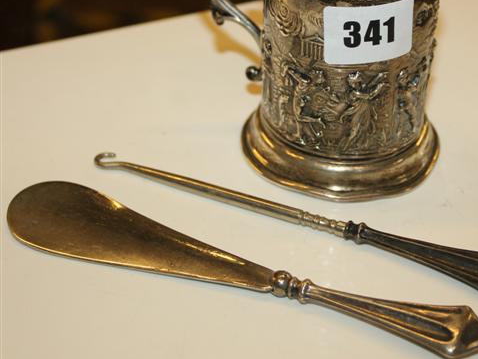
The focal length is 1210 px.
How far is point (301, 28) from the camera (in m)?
0.476
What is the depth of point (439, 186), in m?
0.523
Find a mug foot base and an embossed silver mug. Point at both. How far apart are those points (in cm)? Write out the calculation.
Mug foot base: pixel (339, 170), depth ≈ 50.8 cm
Embossed silver mug: pixel (321, 92), depth ≈ 48.6 cm
Difference across the image ≈ 3.3 cm
Depth difference = 50.8 − 48.6 = 2.2 cm
Total distance = √(difference across the image² + depth difference²) = √(3.3² + 2.2²) = 4.0 cm
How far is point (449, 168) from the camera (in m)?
0.535
